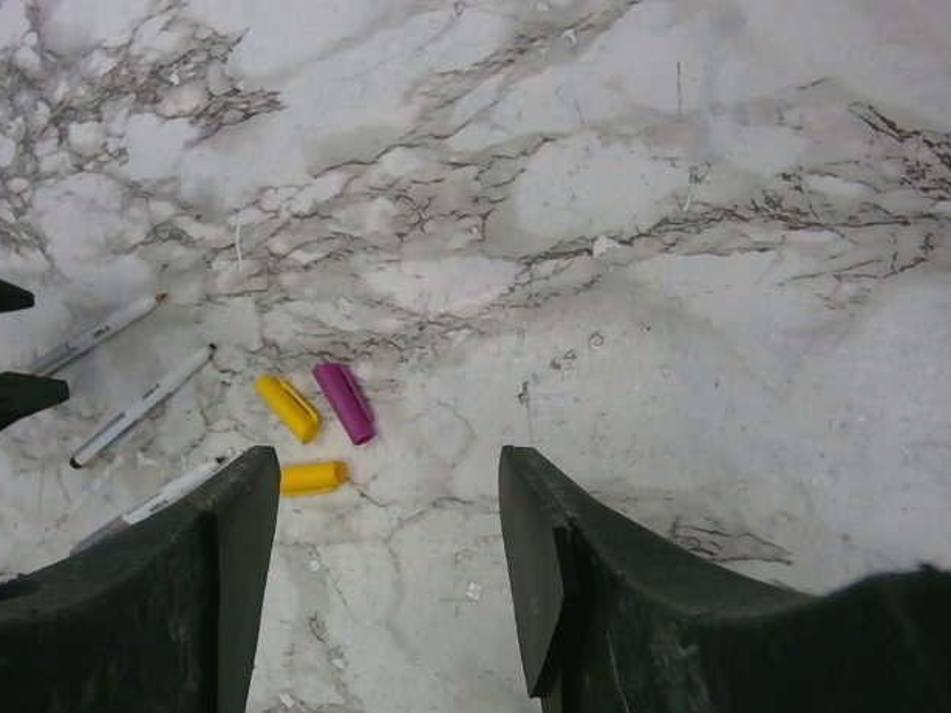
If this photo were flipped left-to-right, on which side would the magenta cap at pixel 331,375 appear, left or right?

right

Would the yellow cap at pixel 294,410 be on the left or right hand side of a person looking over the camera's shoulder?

left

